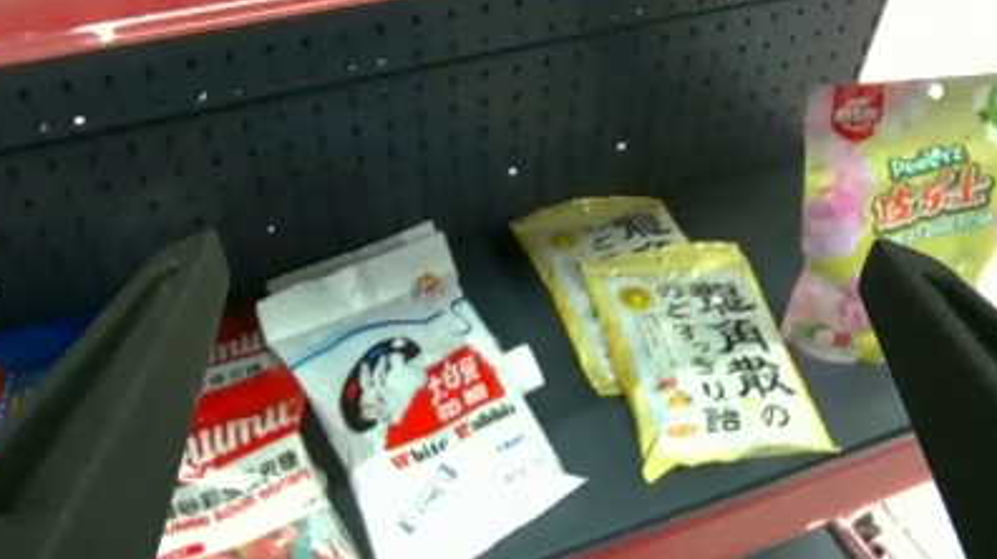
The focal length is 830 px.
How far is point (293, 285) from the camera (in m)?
0.600
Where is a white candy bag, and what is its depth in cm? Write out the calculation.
Position in the image: (378, 336)
Edges: (334, 272), (490, 548)
Size in the image = sqrt((490 - 334)^2 + (548 - 272)^2) = 317 px
Actual size ≈ 21.3 cm
Distance = focal length * actual size / size in the image = 830 * 21.3 / 317 = 55.8 cm
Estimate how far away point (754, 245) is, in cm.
69.4
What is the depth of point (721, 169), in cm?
74.5
